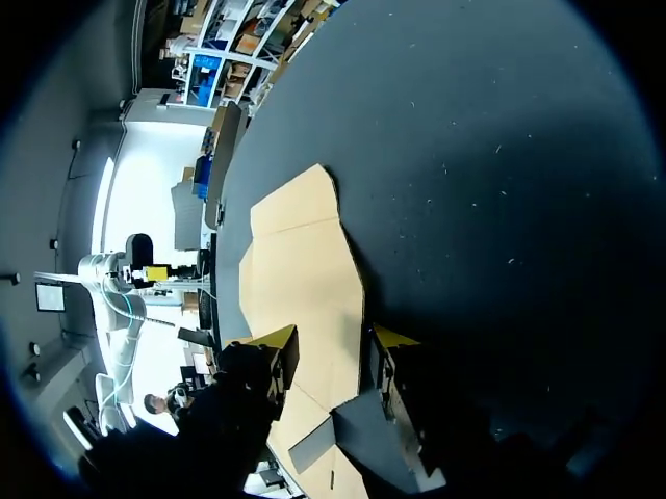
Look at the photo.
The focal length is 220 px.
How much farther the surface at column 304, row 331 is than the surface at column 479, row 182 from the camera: 9.3 cm.
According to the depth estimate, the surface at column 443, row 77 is 7.2 cm from the camera.
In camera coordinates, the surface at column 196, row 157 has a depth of 267.2 cm.
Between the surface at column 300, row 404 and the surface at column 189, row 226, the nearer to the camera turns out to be the surface at column 300, row 404.
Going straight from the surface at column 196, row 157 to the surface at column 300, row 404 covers 364.2 cm.
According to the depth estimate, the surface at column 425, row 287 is 8.5 cm from the camera.
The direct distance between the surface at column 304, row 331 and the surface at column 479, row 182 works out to 14.9 cm.
